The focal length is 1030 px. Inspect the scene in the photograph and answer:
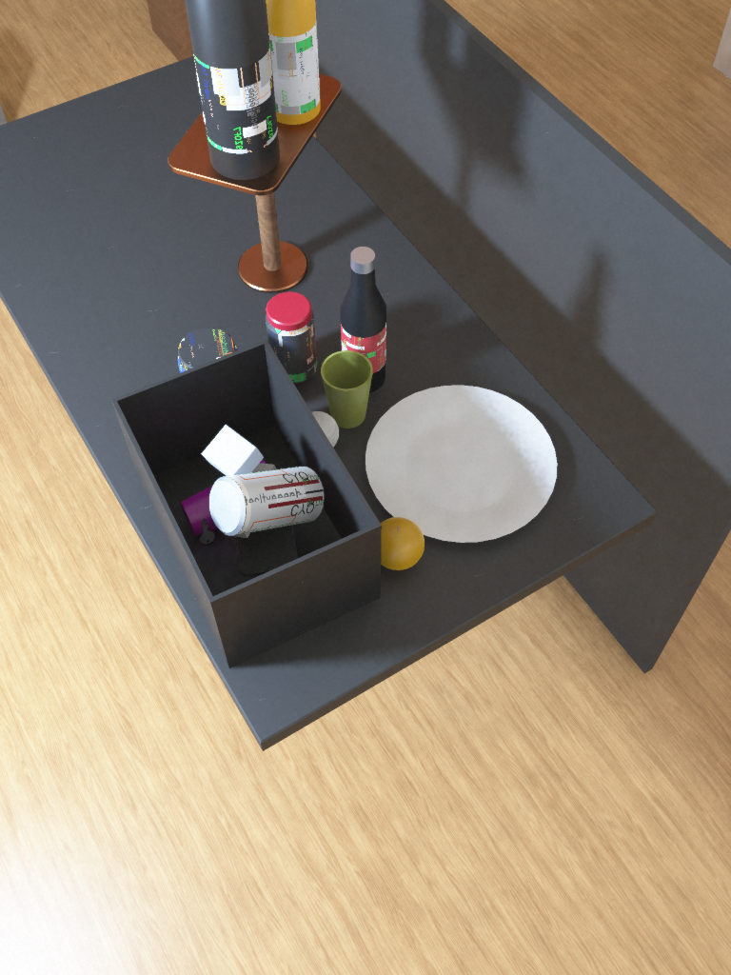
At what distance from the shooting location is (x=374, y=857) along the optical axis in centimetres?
178.6

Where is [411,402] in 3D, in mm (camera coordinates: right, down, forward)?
(63, -116, 1404)

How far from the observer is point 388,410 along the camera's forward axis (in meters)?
1.394

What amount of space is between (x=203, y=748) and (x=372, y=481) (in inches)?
31.68

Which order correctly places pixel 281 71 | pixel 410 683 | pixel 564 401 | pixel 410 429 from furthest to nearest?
pixel 410 683 → pixel 564 401 → pixel 410 429 → pixel 281 71

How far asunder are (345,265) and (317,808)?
3.109ft

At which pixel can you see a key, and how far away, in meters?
(207, 534), 1.244 meters

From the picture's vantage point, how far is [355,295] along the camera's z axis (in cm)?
129.4

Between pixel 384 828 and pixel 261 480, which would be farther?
pixel 384 828

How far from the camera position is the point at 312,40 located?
1.259 meters

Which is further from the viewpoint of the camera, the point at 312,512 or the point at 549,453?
the point at 549,453

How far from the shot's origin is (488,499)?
1.330 meters

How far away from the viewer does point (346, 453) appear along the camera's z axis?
4.514ft

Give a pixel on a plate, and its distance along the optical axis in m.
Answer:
(461, 463), 1.361 m

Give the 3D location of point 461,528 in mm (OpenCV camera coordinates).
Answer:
(120, 52, 1296)

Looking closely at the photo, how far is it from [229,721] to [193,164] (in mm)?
1049

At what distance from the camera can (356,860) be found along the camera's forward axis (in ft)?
5.852

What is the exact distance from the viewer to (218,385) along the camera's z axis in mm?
1277

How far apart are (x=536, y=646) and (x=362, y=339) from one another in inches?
35.30
